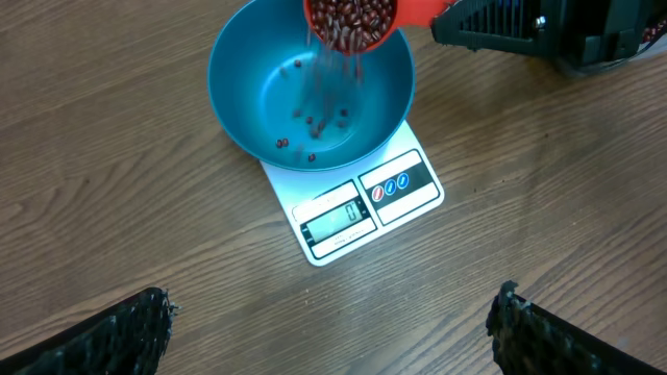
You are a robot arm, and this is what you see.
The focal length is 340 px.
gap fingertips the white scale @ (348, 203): 239 mm
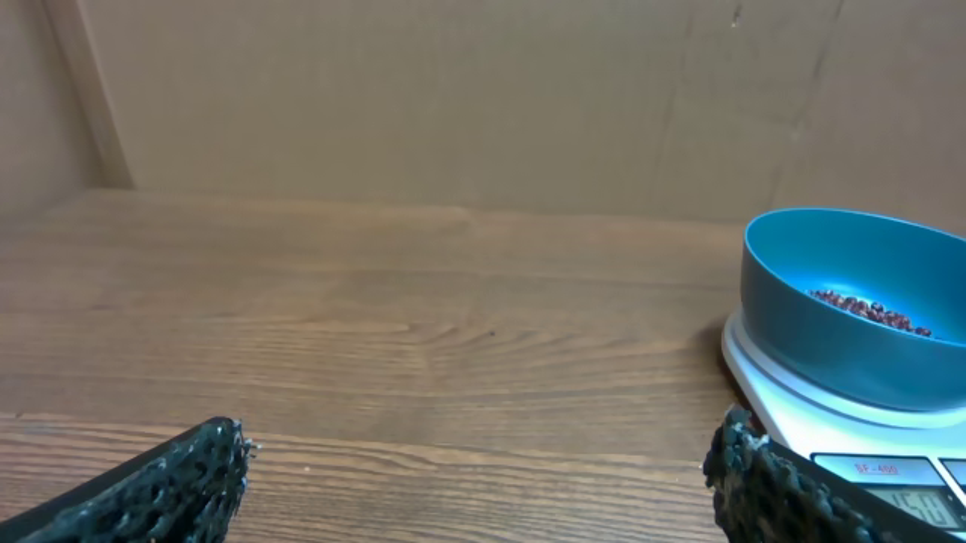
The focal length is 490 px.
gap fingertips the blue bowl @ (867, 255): 406 mm
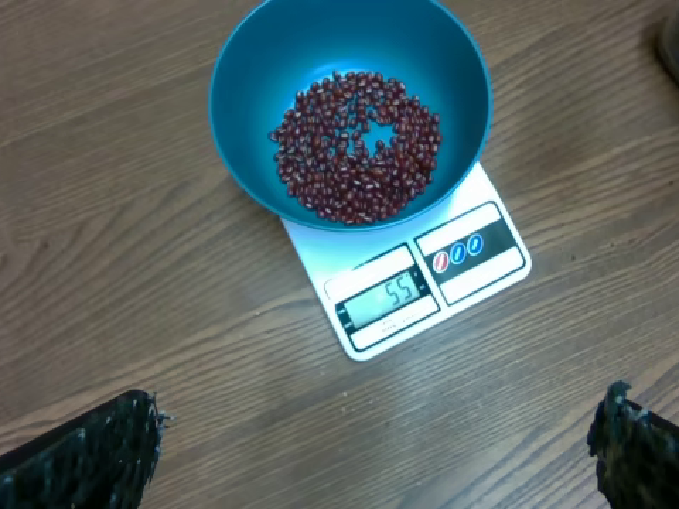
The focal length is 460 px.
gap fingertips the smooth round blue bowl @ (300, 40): 295 mm
